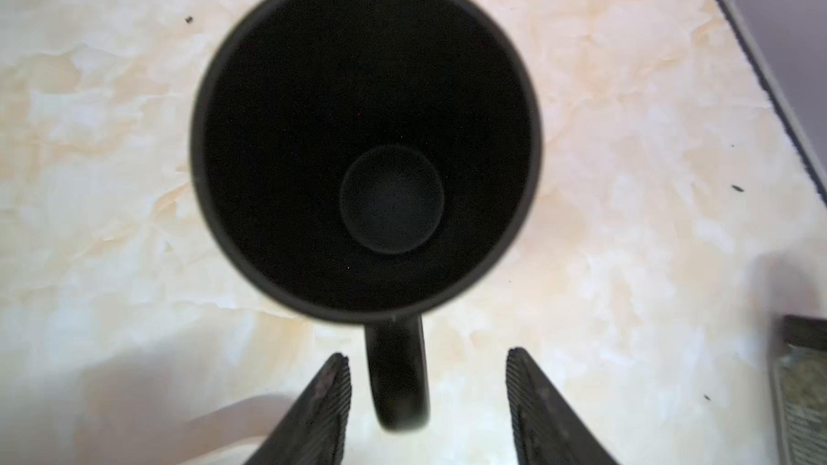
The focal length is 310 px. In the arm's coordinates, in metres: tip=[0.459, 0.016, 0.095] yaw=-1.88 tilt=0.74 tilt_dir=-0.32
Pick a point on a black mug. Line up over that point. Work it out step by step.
Black mug: at (373, 231)
Going straight down, the gripper lands at: (422, 367)
Offset right in the image ≈ -0.027 m
Offset up in the image ≈ 0.049 m
Image right, in the arm's axes = (cos(yaw), sin(yaw)) = (cos(-1.88), sin(-1.88)) = (-0.304, -0.953)
Image up, in the arm's axes = (-sin(yaw), cos(yaw)) = (0.953, -0.304)
Move = offset right × image right + offset up × image up = -0.027 × (-0.304, -0.953) + 0.049 × (0.953, -0.304) = (0.055, 0.011) m
New position = tip + move = (0.459, 0.016) + (0.055, 0.011) = (0.514, 0.027) m
Distance to move = √(0.055² + 0.011²) = 0.056 m
Lined up to begin with (within 0.02 m)? 0.056 ≥ 0.02, so no
